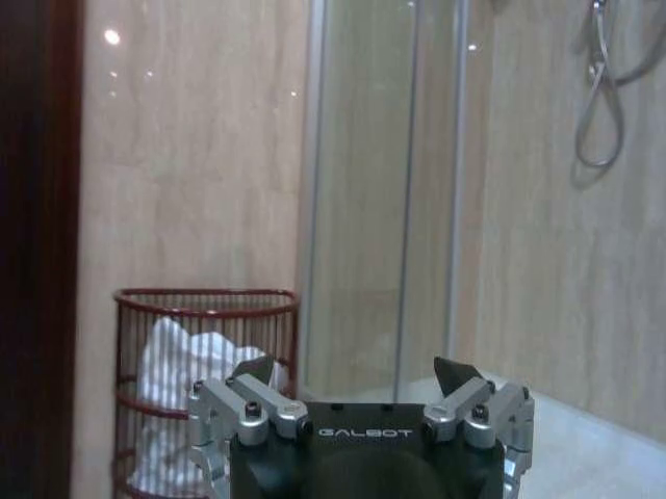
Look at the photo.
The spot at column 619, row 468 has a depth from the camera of 0.944 m.
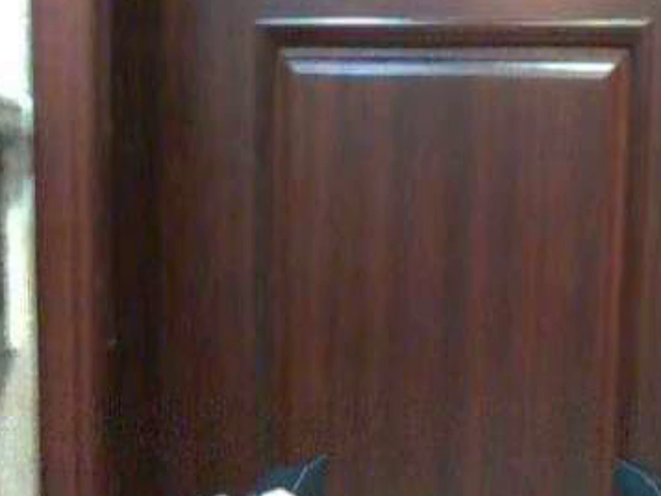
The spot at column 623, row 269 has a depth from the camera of 0.618 m.
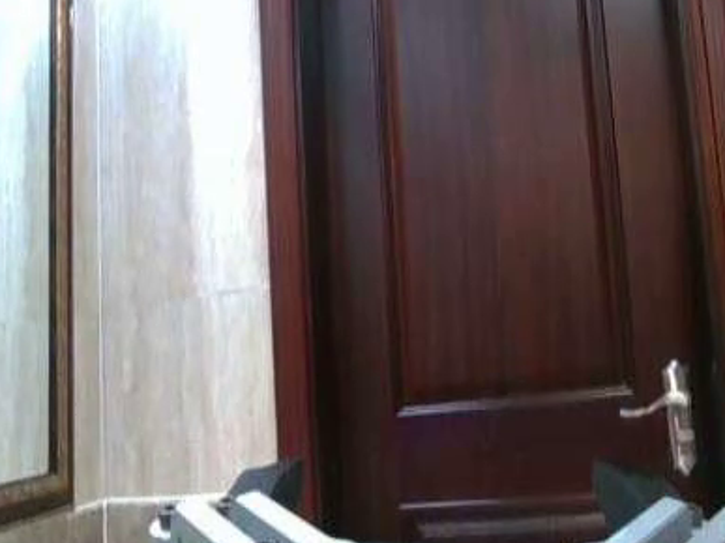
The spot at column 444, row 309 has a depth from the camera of 1.152 m.
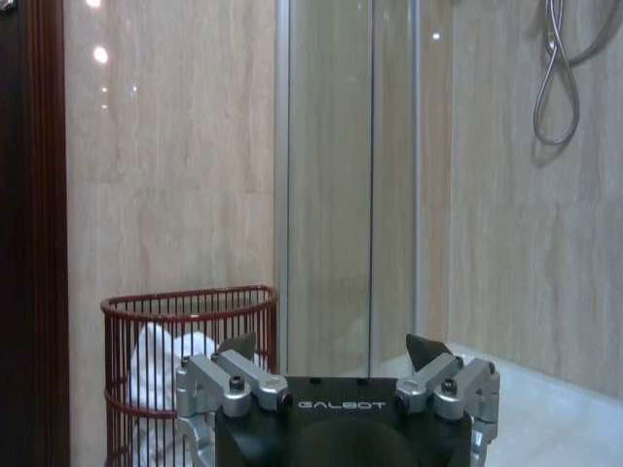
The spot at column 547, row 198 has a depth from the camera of 1.122 m.
